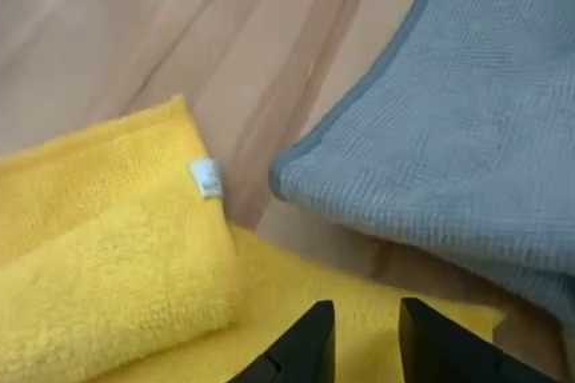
**Should a person facing the camera turn left to look at the yellow towel seen at 74,266?**
no

**If you guide a person sharing the camera's view toward the yellow towel seen at 74,266 by clock directions, with 12 straight ahead, is it closer to 3 o'clock or 9 o'clock?**
9 o'clock

